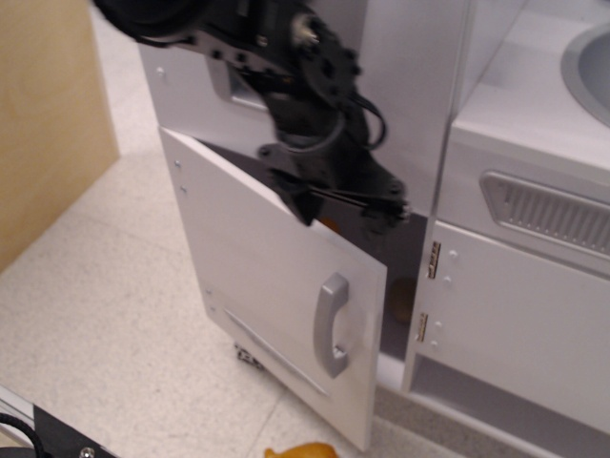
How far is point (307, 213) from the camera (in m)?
0.418
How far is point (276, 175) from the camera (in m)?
0.388
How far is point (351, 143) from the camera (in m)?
0.348
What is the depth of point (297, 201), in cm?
40.1
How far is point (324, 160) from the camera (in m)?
0.330
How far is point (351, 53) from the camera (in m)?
0.306
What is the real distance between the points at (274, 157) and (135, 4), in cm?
19.1
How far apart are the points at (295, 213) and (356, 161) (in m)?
0.073
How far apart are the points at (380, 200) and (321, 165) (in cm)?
4.4
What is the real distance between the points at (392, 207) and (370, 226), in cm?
2.0
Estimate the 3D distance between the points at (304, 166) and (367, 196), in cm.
4.6
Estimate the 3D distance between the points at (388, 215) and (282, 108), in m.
0.101
